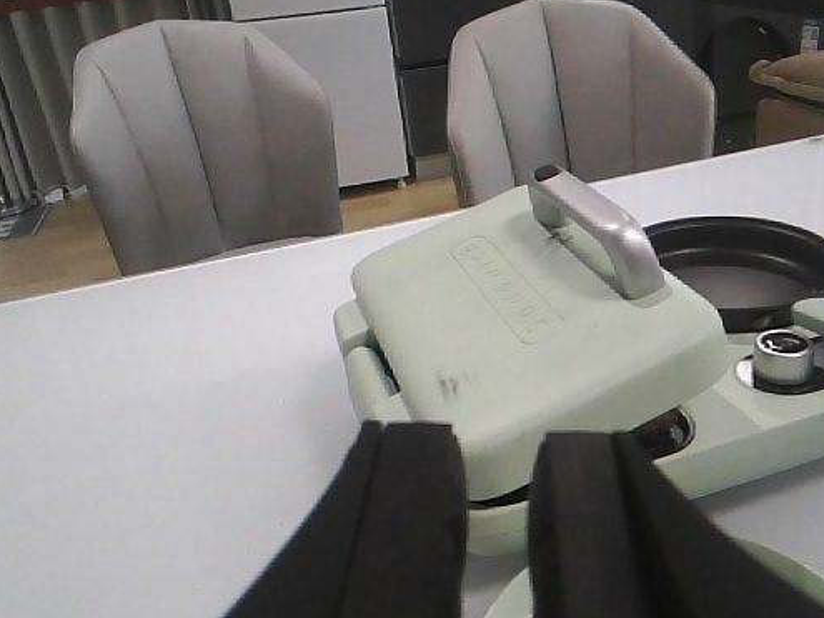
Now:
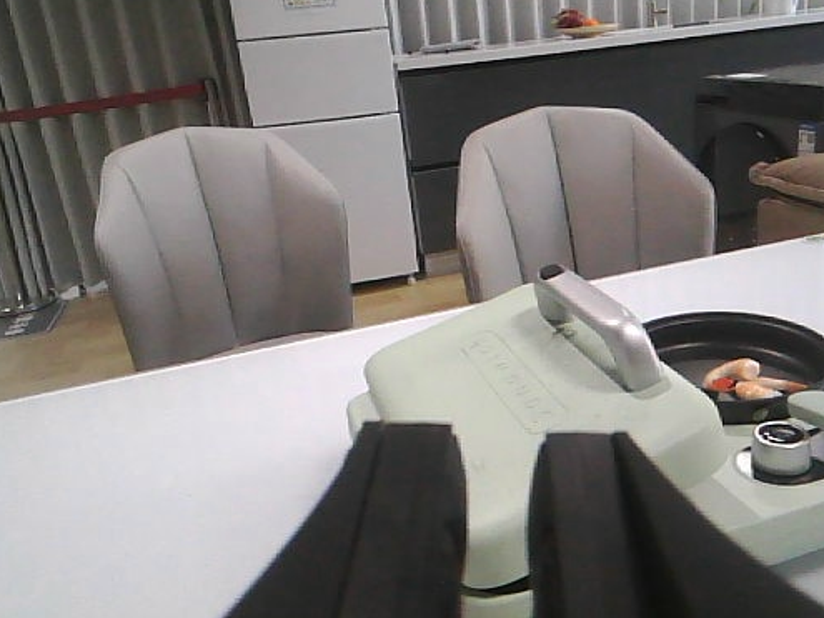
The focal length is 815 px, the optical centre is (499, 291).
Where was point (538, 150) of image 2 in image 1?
[532, 46]
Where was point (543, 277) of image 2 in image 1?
[538, 179]
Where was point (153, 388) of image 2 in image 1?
[136, 294]
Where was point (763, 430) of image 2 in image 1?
[765, 339]
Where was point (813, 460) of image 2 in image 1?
[816, 369]
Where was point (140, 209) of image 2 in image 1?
[117, 107]
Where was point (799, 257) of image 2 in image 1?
[802, 158]
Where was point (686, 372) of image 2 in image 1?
[688, 278]
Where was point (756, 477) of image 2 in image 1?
[757, 386]
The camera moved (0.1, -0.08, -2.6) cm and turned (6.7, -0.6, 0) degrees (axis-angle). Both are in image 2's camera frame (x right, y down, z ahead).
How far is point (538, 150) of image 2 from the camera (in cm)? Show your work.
Match in image 1: (532, 46)
Lens distortion: small
Corrected for the turn = (532, 46) rotated by (-6.7, 0.6, 0) degrees = (540, 147)
Shift in y = 147 - 150 = -3 px, too small to triangulate
Estimated depth ≈ 151.4 cm
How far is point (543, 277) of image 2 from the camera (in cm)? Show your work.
Match in image 1: (538, 179)
Lens distortion: small
Corrected for the turn = (538, 179) rotated by (-6.7, 0.6, 0) degrees = (546, 275)
Shift in x = 546 - 543 = 3 px, too small to triangulate
Estimated depth ≈ 54.8 cm
